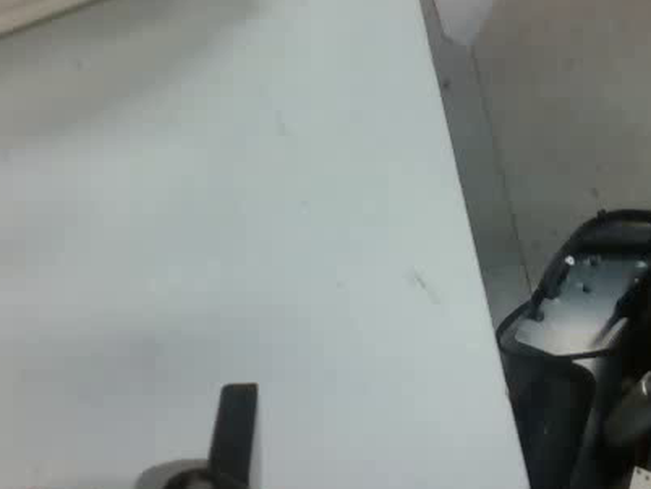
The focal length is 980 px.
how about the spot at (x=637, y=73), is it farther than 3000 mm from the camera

No

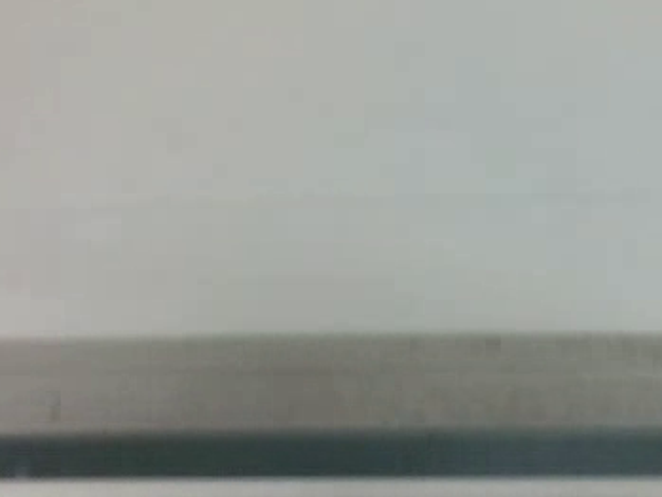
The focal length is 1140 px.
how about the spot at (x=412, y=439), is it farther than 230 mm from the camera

Yes

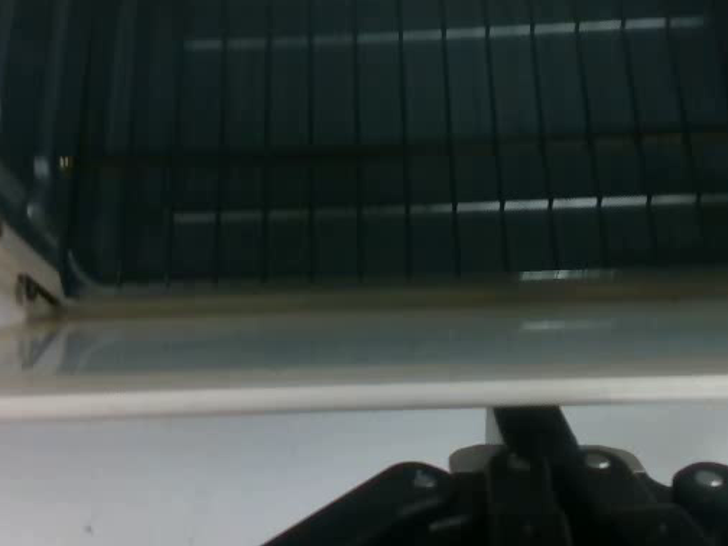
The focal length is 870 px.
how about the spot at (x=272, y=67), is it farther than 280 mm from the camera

Yes

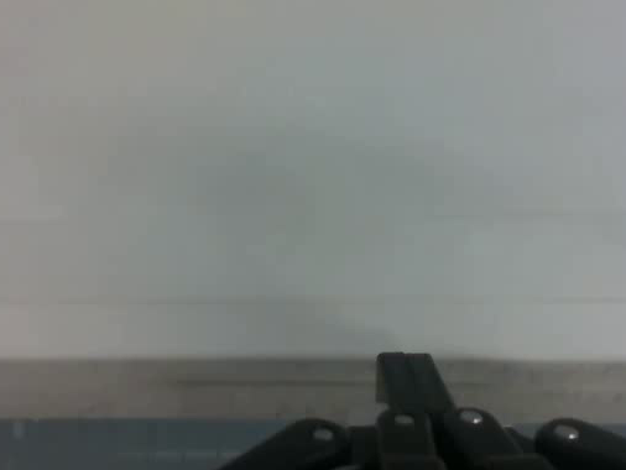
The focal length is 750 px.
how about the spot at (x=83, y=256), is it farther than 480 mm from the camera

No

